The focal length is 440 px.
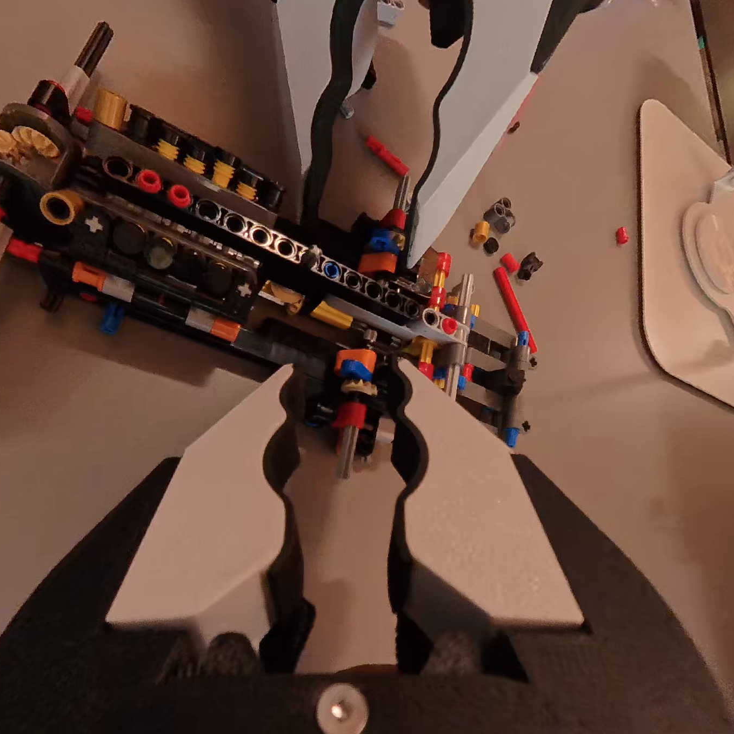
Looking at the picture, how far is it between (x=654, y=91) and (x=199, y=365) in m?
0.428

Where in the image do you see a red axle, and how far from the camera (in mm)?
(510,301), 231 mm

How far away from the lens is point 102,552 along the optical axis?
0.067m

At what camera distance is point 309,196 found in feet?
0.529

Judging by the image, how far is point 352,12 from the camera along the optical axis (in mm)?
146

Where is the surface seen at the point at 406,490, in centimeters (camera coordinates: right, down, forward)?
(0.8, 2.5, 8.6)

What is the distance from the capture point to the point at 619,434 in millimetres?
255

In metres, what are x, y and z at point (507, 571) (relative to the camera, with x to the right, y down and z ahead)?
(0.022, 0.033, 0.068)

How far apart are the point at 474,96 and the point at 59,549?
17.6cm

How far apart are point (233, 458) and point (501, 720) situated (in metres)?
0.065

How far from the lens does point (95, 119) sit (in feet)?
0.415

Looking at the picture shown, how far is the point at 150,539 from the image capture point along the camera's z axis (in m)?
0.070

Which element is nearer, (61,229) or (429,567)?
(429,567)

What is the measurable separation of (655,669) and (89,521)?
13.7 centimetres

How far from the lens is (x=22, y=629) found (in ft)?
0.180

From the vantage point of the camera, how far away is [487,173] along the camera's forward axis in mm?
253

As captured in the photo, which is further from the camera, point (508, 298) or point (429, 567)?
point (508, 298)
